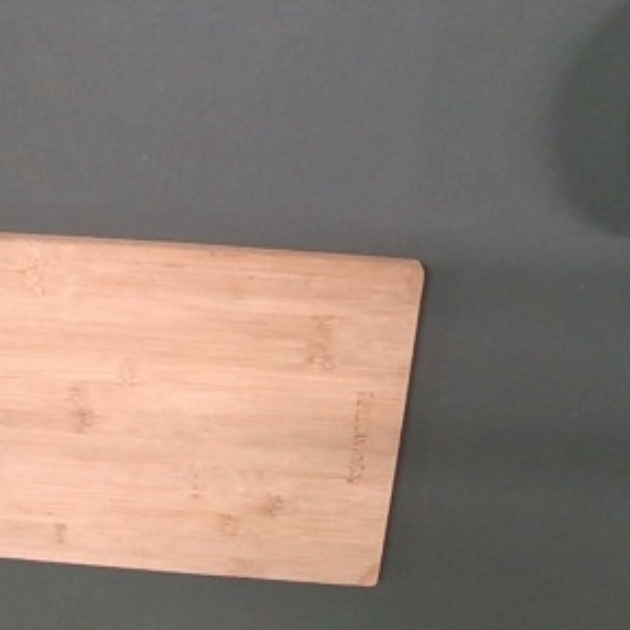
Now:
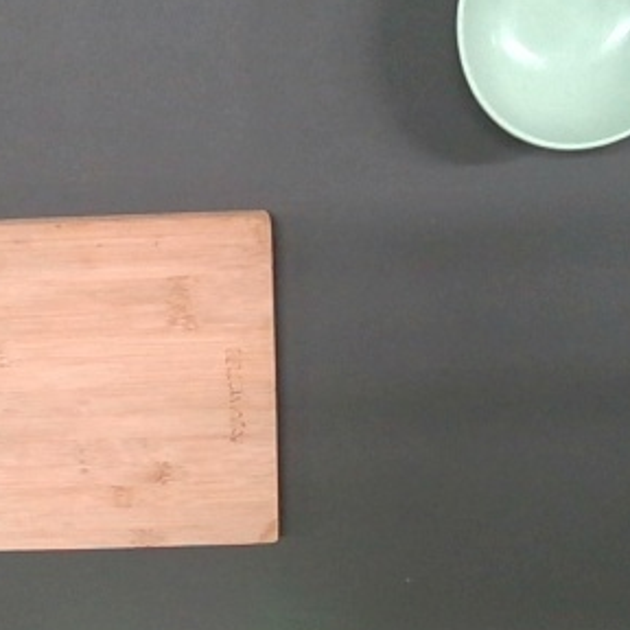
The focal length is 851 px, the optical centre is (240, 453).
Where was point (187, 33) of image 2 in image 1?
[369, 80]
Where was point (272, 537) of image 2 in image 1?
[371, 580]
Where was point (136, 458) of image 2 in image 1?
[250, 489]
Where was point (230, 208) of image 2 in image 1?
[385, 255]
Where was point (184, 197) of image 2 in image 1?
[340, 239]
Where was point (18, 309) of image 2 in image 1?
[158, 331]
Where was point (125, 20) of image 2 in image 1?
[311, 61]
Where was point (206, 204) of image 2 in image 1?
[360, 248]
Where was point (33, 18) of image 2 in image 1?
[220, 49]
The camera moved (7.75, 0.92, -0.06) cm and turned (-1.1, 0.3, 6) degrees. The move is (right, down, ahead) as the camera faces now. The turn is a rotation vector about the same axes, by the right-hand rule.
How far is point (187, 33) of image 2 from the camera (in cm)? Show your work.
Match in image 1: (369, 80)
Lens distortion: small
Corrected for the turn = (369, 80) rotated by (1.1, -0.3, -6) degrees = (325, 49)
Shift in x = 325 − 187 = 138 px
Pixels from centre = 325 − 240 = 85 px
Depth = (focal length × move right − pixels from centre × move ahead) / shift = (851 × 7.75 − 85 × (-0.06)) / 138 = (6595.25 − (-5.1)) / 138 = 6600.35 / 138 = 47.8 cm
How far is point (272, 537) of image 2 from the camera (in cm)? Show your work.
Match in image 1: (371, 580)
Lens distortion: small
Corrected for the turn = (371, 580) rotated by (1.1, -0.3, -6) degrees = (378, 549)
Shift in x = 378 − 272 = 106 px
Pixels from centre = 378 − 240 = 138 px
Depth = (focal length × move right − pixels from centre × move ahead) / shift = (851 × 7.75 − 138 × (-0.06)) / 106 = (6595.25 − (-8.28)) / 106 = 6603.53 / 106 = 62.3 cm
